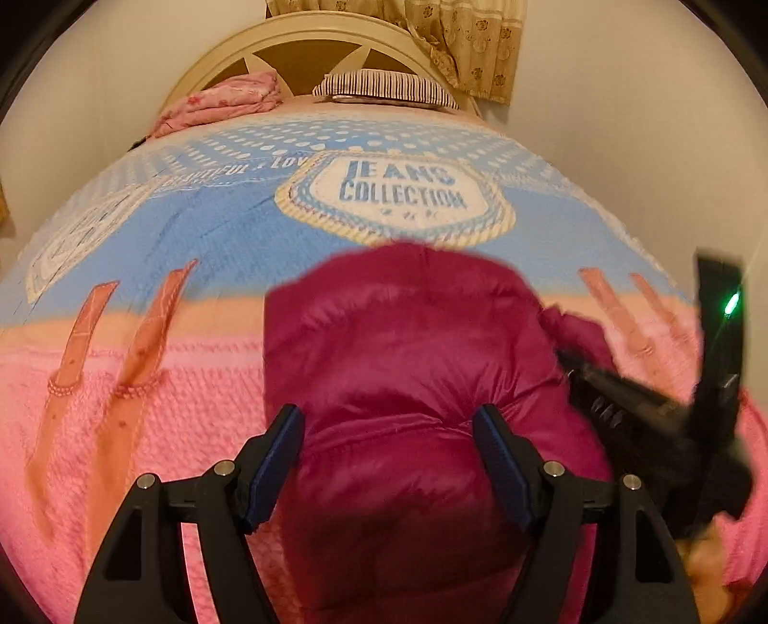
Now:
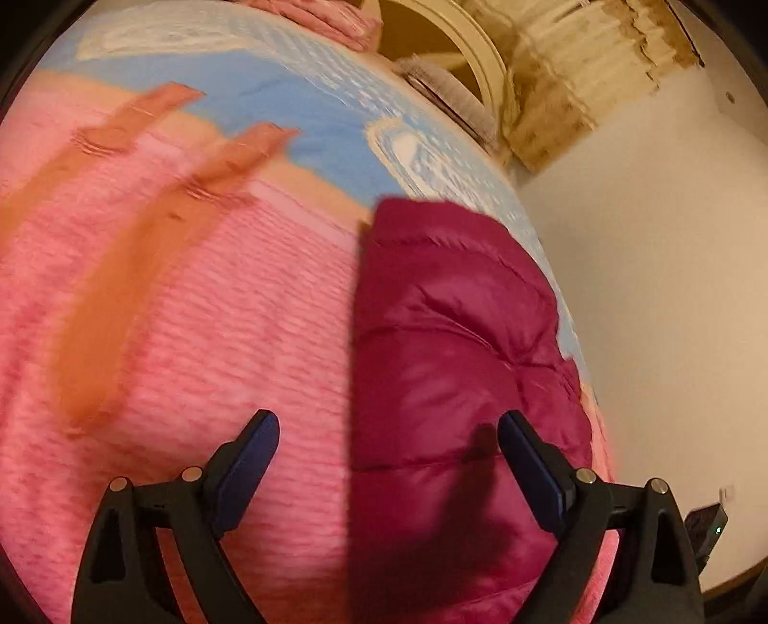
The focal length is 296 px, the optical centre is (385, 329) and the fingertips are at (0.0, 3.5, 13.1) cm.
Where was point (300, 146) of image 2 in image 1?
[204, 275]
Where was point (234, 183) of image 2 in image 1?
[153, 364]
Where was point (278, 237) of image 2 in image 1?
[191, 399]
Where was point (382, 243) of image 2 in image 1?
[269, 355]
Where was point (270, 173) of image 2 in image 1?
[179, 330]
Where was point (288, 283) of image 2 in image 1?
[208, 443]
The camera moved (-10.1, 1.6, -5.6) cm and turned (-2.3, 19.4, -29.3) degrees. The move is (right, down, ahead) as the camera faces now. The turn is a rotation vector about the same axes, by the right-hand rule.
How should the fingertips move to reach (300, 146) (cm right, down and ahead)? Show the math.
Match in image 1: (204, 275)
Lens distortion: too large to triangulate
Depth ≈ 20.9 cm
Right of the camera ≈ -7.2 cm
Down from the camera ≈ -15.5 cm
From the fingertips = (right, down, depth) - fingertips = (-7.2, -15.5, 20.9) - (0.0, 3.5, 13.1) = (-7.2, -19.0, 7.8) cm
Would closing now pinch that exact spot? no
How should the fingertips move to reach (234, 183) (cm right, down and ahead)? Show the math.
Match in image 1: (153, 364)
Lens distortion: too large to triangulate
Depth ≈ 14.8 cm
Right of the camera ≈ -9.3 cm
Down from the camera ≈ -8.9 cm
From the fingertips = (right, down, depth) - fingertips = (-9.3, -8.9, 14.8) - (0.0, 3.5, 13.1) = (-9.3, -12.4, 1.7) cm
Would closing now pinch that exact spot? no
